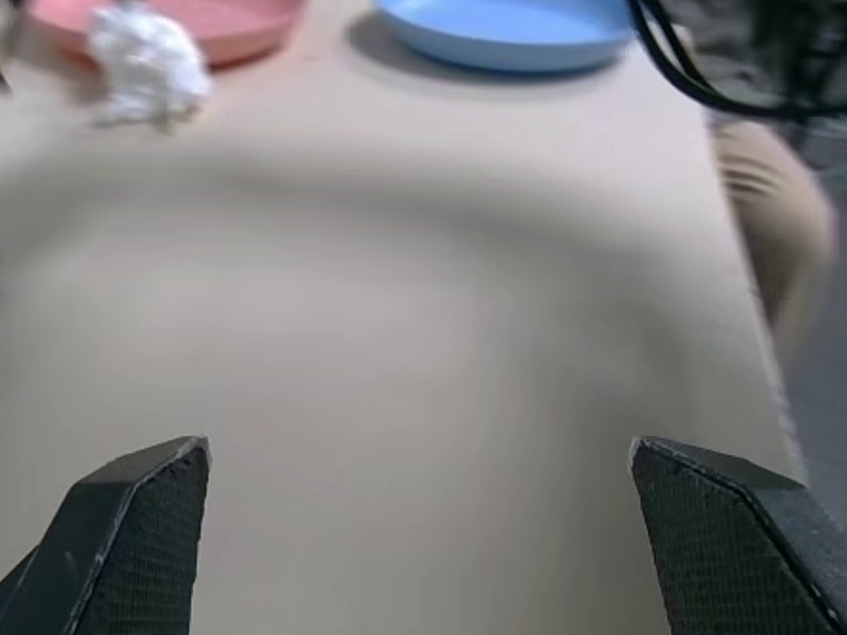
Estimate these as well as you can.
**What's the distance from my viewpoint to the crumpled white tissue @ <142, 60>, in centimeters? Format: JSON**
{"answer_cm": 40.1}

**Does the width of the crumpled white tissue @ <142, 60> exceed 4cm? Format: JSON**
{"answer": true}

